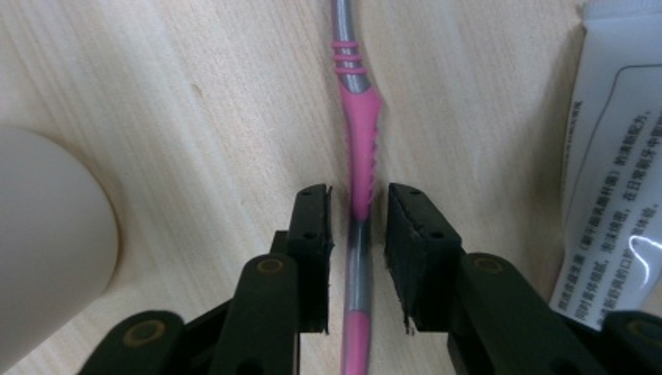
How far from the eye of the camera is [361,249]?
0.331ft

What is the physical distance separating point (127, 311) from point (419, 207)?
0.116 meters

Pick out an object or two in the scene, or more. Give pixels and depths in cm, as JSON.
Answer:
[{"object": "toothbrush handle", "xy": [359, 157], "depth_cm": 10.0}, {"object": "mug", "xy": [49, 241], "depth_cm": 8.8}, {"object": "tube", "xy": [609, 157], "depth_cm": 8.2}]

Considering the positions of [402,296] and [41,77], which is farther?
[41,77]

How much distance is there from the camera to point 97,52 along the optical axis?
105 mm

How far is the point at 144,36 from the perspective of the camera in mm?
103

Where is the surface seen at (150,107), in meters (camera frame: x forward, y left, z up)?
(0.108, 0.058, 0.026)

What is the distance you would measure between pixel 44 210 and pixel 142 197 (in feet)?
0.094

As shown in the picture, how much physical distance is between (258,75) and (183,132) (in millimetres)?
31

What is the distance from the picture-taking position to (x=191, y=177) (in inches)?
4.44

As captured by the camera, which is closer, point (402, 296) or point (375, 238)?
point (402, 296)

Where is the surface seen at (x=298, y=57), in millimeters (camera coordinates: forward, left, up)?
(102, 10, 39)

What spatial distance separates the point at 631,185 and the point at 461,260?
0.046m

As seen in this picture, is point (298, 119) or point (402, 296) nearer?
point (402, 296)

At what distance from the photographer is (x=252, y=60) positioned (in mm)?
103

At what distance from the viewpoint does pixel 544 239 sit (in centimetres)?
11.1

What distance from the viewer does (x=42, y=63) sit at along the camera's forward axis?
10.7 cm

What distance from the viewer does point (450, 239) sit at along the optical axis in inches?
2.73
